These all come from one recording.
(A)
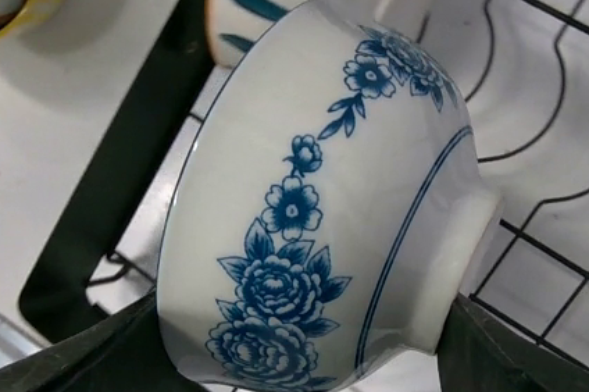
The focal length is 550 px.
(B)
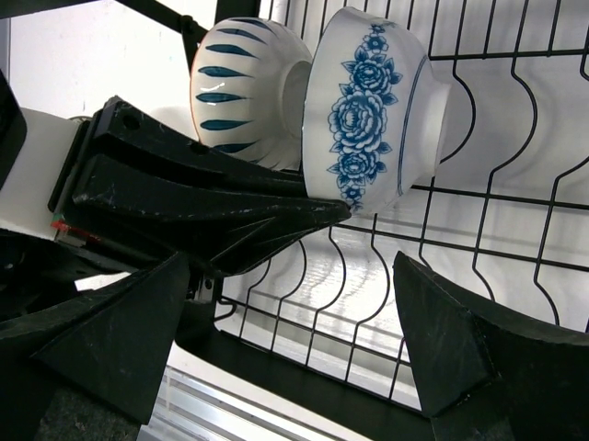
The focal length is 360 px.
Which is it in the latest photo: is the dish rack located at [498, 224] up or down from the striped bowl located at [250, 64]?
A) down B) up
A
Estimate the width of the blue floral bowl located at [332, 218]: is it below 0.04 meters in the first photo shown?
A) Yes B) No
B
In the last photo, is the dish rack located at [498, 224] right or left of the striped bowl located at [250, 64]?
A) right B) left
A
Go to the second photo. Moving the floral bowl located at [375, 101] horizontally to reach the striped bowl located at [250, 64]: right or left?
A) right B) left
B
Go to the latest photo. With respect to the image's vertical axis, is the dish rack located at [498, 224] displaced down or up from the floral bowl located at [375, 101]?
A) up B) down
B
